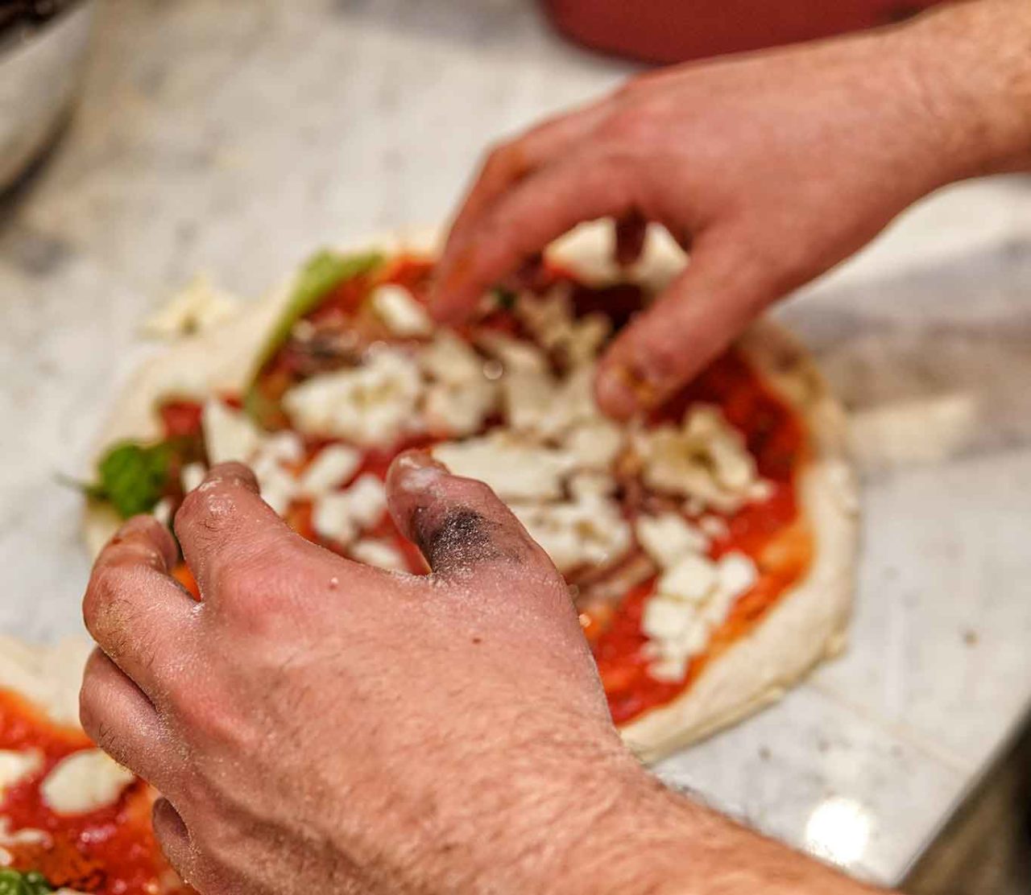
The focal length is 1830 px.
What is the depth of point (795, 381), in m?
0.68
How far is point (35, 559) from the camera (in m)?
0.64
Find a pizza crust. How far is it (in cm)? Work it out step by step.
Pixel: (765, 346)
Opposite edges: (184, 340), (851, 581)
Span in pixels = √((851 − 184)² + (581 − 340)²) = 709 px
Actual span ≈ 25.0 cm
Depth = focal length × actual span ÷ span in pixels = 1830 × 25.0 ÷ 709 = 64.5 cm
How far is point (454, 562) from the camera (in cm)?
45.4
